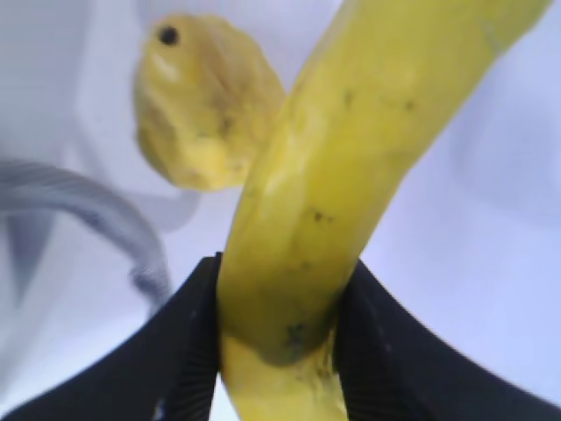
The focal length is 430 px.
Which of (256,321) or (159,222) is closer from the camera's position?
(256,321)

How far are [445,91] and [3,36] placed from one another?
223 mm

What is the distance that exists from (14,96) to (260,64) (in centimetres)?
13.6

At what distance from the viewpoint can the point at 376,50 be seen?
0.269 ft

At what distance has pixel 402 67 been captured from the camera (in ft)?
0.270

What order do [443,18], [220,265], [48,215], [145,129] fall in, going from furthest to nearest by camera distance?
1. [48,215]
2. [145,129]
3. [220,265]
4. [443,18]

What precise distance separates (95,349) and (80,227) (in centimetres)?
7.4

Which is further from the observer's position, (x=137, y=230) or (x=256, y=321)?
(x=137, y=230)

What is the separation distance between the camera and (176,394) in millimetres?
65

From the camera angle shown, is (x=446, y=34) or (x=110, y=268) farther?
(x=110, y=268)

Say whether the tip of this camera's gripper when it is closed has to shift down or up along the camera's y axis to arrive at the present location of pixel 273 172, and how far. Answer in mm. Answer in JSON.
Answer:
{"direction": "up", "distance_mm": 30}

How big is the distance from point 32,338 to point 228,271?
211 millimetres

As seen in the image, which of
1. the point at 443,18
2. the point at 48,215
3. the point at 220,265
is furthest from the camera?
the point at 48,215

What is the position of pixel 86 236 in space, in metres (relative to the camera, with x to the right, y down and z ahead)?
(-0.106, 0.023, 0.234)

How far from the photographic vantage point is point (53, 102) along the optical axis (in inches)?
8.76

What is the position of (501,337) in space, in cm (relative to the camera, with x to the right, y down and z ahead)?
(12.0, 7.8, 23.7)

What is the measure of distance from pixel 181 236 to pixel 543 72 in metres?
0.200

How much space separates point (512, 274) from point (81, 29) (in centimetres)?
25.4

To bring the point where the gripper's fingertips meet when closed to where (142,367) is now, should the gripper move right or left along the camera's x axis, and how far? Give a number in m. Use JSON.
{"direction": "left", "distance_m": 0.021}

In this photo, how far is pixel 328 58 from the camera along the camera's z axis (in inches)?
3.39

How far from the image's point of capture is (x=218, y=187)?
18.3 cm

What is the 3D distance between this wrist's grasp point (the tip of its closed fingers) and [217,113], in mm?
70

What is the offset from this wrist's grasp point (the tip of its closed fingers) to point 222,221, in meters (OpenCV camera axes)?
(-0.031, -0.011, 0.111)

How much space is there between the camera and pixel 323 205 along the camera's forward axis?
90 millimetres

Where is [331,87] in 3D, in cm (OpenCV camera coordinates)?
(1.0, -2.1, 8.5)

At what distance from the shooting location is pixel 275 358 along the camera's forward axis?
0.107 meters

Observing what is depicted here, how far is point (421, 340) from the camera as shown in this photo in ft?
0.255
